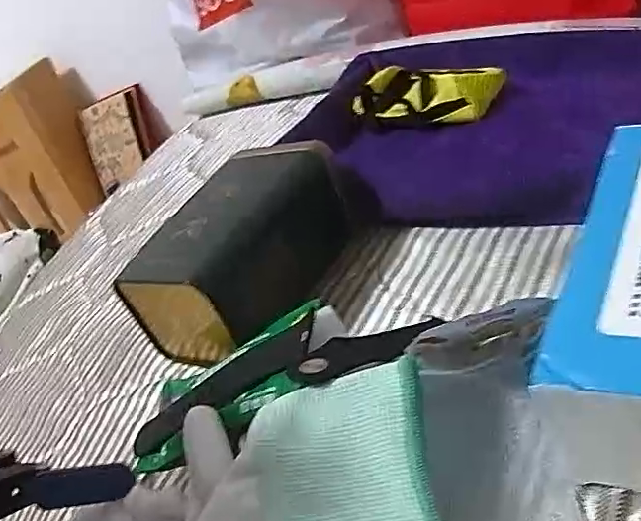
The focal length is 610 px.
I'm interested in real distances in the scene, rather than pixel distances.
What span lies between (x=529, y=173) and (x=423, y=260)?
0.07 meters

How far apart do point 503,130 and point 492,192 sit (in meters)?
0.11

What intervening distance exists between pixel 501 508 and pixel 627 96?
1.031 ft

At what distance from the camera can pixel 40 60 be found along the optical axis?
39.21 inches

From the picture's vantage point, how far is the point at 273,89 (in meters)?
0.62

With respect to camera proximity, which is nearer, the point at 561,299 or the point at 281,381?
the point at 561,299

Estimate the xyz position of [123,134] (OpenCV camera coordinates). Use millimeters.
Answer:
(-353, -224, 1016)

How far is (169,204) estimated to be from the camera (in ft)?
1.78

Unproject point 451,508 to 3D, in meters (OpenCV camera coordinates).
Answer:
(0.044, 0.088, 0.201)

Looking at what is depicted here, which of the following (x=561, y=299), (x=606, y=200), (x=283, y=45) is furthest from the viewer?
(x=283, y=45)

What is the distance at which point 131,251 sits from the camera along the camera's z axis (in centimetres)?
50.4

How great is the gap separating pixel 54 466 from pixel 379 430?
0.24 metres

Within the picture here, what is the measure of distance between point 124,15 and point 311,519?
0.93m

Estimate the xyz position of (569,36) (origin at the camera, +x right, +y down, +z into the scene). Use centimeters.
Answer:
(17.8, -18.3, 42.7)

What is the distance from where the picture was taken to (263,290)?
12.13 inches

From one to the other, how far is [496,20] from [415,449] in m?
0.48

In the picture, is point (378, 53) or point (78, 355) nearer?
point (78, 355)

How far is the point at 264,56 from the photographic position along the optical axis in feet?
2.04

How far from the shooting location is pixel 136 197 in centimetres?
60.1

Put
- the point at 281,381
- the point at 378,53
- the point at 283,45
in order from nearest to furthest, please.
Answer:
1. the point at 281,381
2. the point at 378,53
3. the point at 283,45

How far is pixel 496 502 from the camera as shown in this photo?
0.20 m

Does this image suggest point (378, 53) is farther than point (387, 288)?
Yes

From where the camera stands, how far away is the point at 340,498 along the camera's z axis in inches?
7.36
